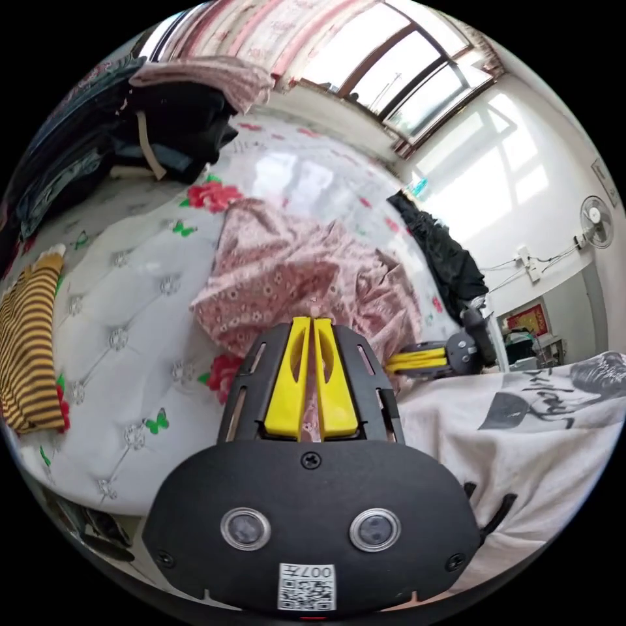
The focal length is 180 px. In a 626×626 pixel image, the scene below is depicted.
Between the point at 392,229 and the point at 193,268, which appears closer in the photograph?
the point at 193,268

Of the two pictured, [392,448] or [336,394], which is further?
[336,394]

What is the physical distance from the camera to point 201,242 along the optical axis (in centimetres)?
29.4

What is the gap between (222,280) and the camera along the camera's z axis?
26.7 cm

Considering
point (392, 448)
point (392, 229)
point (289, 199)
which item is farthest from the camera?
point (392, 229)

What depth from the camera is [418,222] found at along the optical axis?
0.918 metres

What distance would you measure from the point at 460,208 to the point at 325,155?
1.578 m

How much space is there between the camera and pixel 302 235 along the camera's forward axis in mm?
412

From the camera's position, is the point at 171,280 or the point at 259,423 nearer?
the point at 259,423

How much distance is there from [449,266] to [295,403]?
118.3 centimetres

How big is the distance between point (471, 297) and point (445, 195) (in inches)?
58.15

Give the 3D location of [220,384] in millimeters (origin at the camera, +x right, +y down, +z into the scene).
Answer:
(-138, 93, 233)

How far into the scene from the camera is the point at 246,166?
1.456 feet

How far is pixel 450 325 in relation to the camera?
67.6 cm

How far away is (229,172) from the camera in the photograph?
1.314ft

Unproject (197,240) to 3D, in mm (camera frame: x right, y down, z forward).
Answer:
(-228, -151, 291)

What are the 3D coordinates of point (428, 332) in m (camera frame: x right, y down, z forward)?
(0.374, 0.045, 0.545)

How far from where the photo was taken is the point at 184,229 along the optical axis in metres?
0.284

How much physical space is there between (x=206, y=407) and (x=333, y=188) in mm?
807

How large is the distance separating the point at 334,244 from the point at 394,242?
377 millimetres

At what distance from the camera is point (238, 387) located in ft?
0.240

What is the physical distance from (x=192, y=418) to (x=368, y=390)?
24.8cm

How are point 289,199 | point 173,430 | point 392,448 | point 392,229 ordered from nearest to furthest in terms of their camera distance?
point 392,448, point 173,430, point 289,199, point 392,229
